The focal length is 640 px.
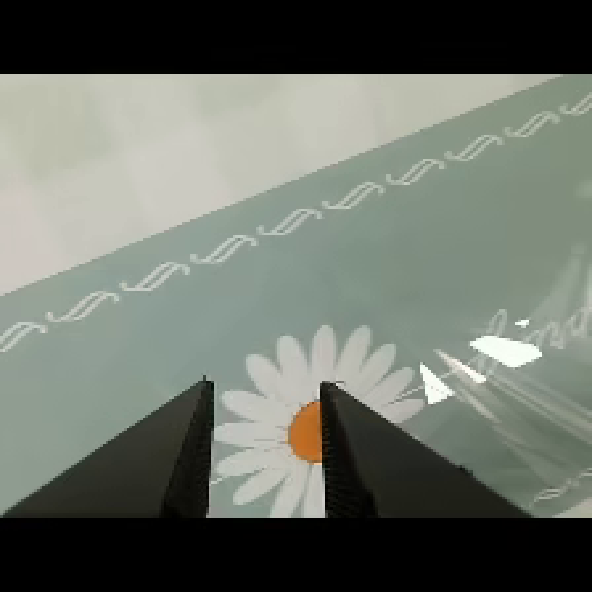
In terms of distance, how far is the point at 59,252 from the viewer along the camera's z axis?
0.274m

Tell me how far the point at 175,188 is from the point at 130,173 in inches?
0.80

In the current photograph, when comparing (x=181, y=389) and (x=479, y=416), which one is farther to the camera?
(x=479, y=416)

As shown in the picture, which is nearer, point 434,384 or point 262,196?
point 262,196

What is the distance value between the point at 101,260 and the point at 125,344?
41 mm

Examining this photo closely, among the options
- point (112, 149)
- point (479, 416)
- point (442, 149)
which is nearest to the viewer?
point (112, 149)

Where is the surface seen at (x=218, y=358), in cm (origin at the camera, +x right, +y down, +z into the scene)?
(-2.8, 2.5, 30.7)

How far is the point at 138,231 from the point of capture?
0.921 feet

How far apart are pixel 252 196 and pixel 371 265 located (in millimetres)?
71

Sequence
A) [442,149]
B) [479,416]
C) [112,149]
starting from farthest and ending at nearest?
[479,416] → [442,149] → [112,149]

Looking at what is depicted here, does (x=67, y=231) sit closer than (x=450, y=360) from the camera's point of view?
Yes

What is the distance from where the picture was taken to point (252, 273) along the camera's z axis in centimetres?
30.1

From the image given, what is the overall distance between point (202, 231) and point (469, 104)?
14.6 cm

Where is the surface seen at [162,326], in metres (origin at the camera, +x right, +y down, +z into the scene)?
(-0.052, 0.009, 0.295)

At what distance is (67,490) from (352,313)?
25.6 cm

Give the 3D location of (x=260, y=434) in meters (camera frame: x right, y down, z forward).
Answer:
(-0.008, 0.066, 0.325)

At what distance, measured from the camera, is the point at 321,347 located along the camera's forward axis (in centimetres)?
32.2

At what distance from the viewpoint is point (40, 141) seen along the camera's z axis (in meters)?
0.260

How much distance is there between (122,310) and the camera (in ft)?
0.945

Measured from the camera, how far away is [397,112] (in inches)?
11.88

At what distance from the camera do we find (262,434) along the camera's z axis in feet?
1.069

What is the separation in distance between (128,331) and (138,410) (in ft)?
0.132

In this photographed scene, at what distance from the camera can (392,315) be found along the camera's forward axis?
0.330 metres
